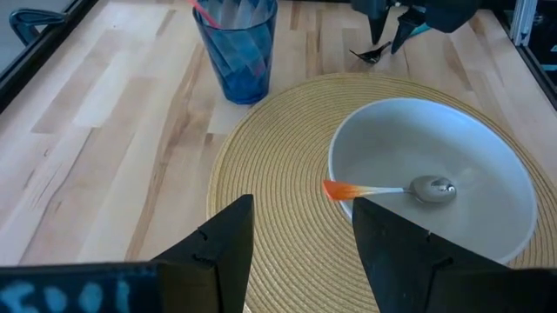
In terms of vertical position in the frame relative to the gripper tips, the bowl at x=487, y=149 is further up.
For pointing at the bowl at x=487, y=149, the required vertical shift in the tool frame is down.
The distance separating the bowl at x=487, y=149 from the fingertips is 24.7 centimeters.
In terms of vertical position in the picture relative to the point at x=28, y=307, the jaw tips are further up.
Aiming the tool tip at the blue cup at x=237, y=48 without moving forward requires 5.7 centimeters left and 6.4 centimeters up.
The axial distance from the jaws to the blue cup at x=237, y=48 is 21.9 centimeters.
